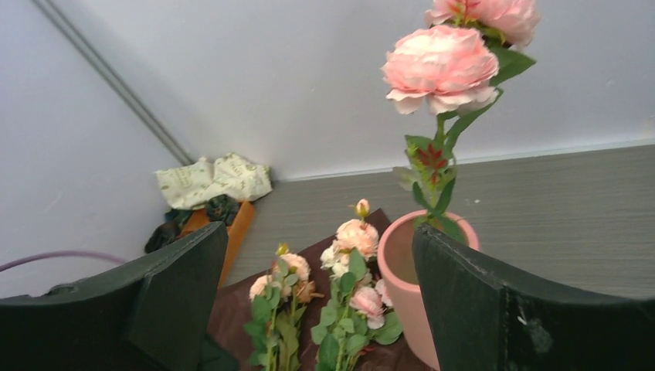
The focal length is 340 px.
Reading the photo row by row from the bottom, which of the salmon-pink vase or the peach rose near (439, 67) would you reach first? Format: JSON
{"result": "the salmon-pink vase"}
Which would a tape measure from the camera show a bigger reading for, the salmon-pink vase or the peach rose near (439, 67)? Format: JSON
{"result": "the salmon-pink vase"}
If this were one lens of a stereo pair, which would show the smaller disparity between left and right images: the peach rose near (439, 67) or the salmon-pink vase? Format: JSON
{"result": "the salmon-pink vase"}
